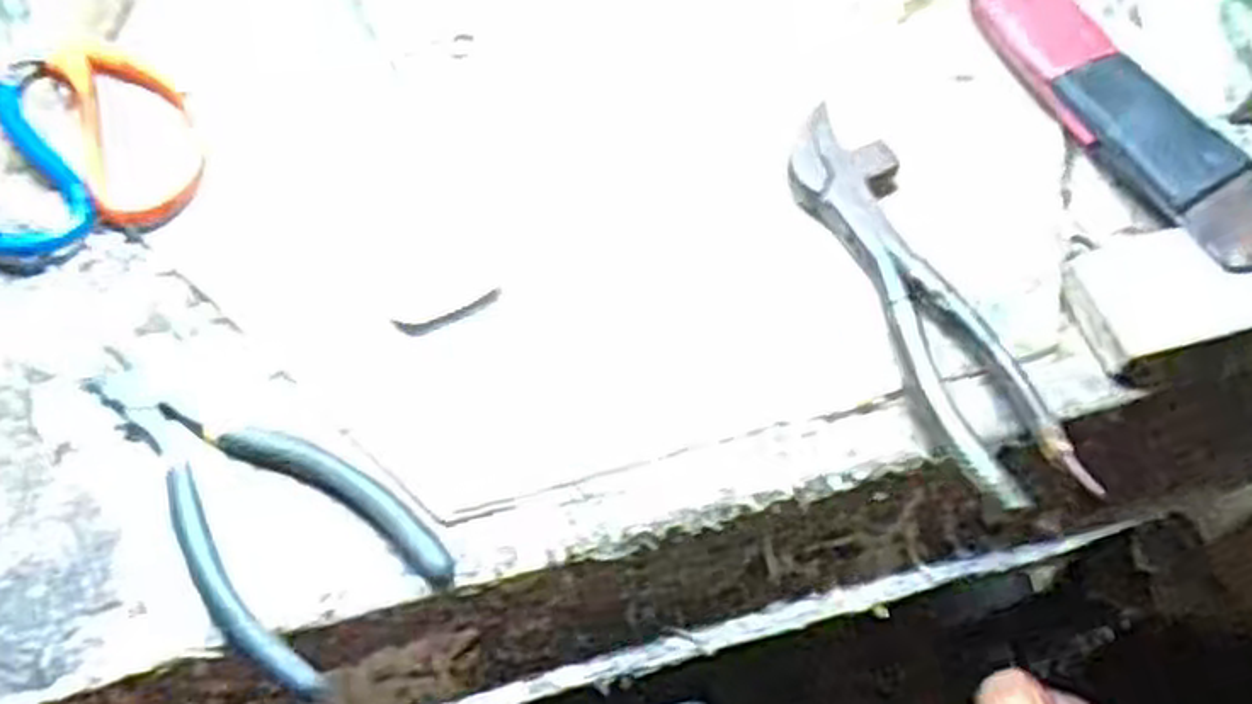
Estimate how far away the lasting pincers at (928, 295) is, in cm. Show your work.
Edges: (799, 131), (1032, 504)
Actual size parallel to the image plane ≈ 16.9 cm
Size in pixels = √((1032 − 799)² + (504 − 131)²) = 440 px
Focal length ≈ 1220 px
Distance = focal length × actual size / size in pixels = 1220 × 16.9 / 440 = 46.9 cm
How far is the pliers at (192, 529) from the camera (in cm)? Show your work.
Edges: (85, 382), (452, 582)
Actual size parallel to the image plane ≈ 14.4 cm
Size in pixels = √((452 − 85)² + (582 − 382)²) = 418 px
Distance = focal length × actual size / size in pixels = 1220 × 14.4 / 418 = 42.0 cm
